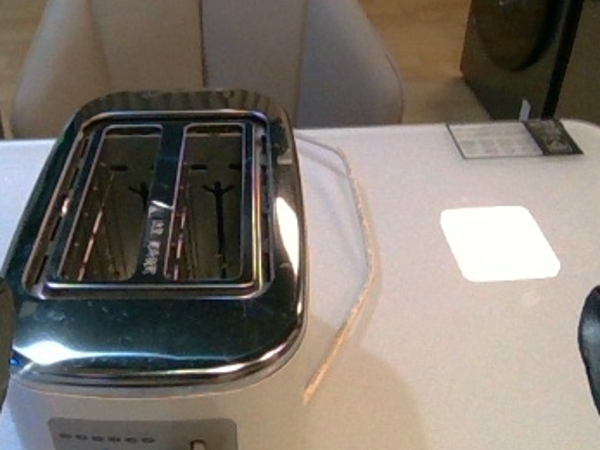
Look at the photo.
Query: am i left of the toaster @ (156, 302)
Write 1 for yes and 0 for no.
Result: 0
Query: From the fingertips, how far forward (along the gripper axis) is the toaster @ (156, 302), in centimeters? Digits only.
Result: 15.9
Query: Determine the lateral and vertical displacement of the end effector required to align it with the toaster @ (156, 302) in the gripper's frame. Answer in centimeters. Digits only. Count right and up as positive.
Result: -4.6, -14.5
